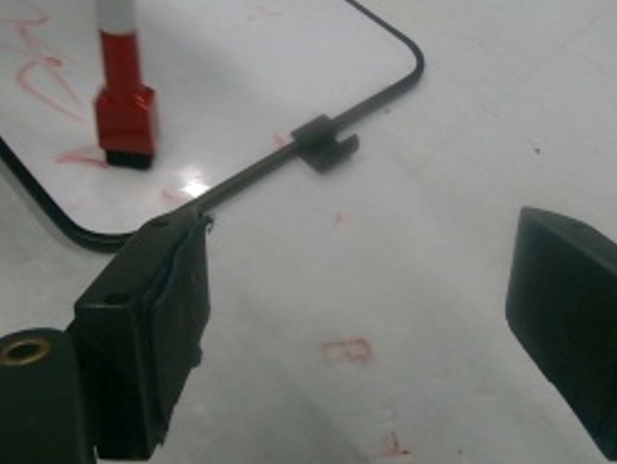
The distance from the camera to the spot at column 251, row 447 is 13.3 cm.
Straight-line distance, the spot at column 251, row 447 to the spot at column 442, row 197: 10.6 cm.
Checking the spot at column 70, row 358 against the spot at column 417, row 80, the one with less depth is the spot at column 70, row 358.
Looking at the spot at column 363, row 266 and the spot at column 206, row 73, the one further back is the spot at column 206, row 73.
